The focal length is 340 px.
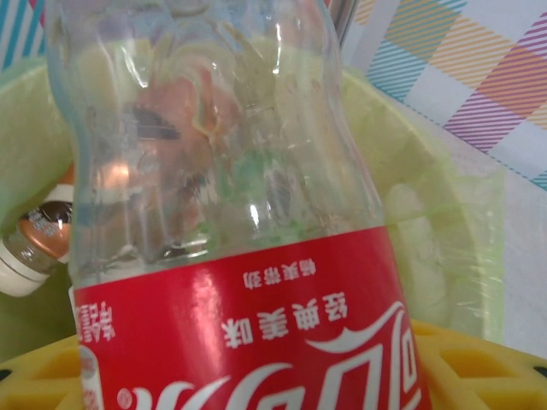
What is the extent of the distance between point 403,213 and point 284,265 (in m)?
0.171

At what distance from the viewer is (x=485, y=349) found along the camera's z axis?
0.068 metres

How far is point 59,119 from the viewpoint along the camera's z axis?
189 millimetres

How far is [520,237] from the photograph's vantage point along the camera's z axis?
0.516 meters

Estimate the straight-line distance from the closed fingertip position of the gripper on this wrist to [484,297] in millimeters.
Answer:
109

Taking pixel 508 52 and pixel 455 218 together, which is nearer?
pixel 455 218

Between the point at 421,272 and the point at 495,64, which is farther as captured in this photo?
the point at 495,64

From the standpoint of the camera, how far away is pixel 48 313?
217 mm

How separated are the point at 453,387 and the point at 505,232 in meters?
0.571

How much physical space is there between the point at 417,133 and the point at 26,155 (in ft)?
0.702

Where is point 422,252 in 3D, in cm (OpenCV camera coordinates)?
(8.6, 2.6, 18.6)

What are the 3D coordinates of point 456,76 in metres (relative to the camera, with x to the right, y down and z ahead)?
(0.307, -0.211, 0.541)

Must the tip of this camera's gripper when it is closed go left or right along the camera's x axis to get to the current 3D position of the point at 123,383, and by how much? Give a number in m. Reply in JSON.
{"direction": "left", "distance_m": 0.023}

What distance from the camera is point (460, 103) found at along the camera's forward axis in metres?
0.569

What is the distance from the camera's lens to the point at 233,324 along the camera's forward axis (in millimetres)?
50

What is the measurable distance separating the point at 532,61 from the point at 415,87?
6.61 inches

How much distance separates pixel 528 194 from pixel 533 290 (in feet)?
0.559

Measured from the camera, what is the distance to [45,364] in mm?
63

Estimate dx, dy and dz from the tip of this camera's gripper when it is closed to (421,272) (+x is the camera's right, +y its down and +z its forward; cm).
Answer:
(8.3, 0.2, 9.1)

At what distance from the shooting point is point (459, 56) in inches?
20.42

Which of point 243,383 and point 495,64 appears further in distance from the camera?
point 495,64

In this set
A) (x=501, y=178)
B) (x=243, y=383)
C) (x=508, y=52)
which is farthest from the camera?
(x=501, y=178)

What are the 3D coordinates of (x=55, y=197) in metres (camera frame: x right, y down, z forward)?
(-0.116, -0.005, 0.181)

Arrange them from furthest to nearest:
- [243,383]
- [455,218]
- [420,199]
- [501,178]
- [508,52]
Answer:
[501,178] > [508,52] > [420,199] > [455,218] > [243,383]

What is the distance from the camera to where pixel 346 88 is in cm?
20.4

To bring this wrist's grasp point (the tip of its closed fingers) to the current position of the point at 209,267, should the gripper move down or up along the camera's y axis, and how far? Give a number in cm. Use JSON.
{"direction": "up", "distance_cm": 2.5}

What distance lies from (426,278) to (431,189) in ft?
0.160
